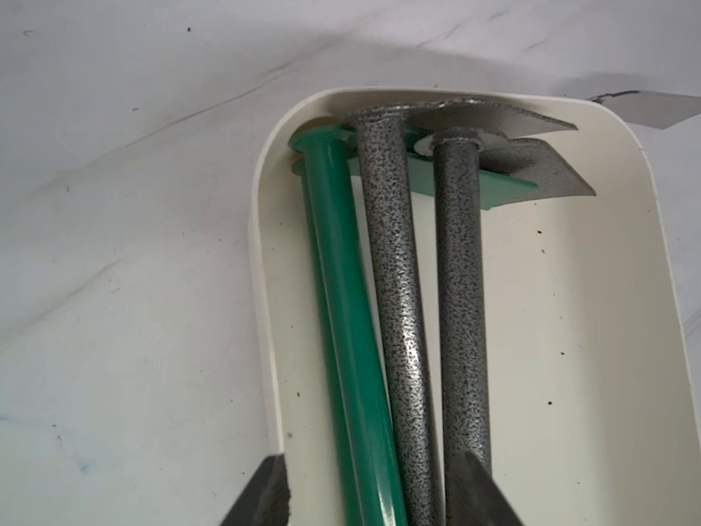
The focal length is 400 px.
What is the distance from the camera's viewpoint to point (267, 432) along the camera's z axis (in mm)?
236

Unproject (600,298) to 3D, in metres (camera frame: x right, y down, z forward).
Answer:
(0.188, 0.024, 0.307)

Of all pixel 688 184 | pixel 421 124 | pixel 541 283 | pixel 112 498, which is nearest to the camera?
pixel 421 124

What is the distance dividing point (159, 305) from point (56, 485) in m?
0.089

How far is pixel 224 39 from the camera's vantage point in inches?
9.41

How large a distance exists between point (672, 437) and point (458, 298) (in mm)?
196

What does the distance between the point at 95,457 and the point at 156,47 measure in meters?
0.206

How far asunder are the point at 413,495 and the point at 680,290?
34.0cm

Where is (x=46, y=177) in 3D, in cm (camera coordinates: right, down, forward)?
(-15.4, -4.1, 20.4)

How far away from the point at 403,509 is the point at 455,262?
112 millimetres

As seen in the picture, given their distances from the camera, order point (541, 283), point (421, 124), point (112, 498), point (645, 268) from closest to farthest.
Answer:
1. point (421, 124)
2. point (112, 498)
3. point (645, 268)
4. point (541, 283)

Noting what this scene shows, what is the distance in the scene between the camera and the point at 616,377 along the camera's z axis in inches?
11.76

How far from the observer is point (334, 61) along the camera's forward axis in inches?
10.40

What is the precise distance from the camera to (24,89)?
202 mm

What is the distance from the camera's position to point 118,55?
21.8 centimetres

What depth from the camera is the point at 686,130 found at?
15.69 inches

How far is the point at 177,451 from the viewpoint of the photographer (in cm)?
21.9

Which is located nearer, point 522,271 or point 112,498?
point 112,498

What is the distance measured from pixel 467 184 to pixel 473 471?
5.15 inches

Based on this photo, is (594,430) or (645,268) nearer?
(645,268)

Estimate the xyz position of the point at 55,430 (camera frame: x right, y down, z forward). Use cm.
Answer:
(-14.2, 7.5, 20.1)

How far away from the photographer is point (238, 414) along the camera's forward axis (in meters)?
0.231

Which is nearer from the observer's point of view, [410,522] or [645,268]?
[410,522]
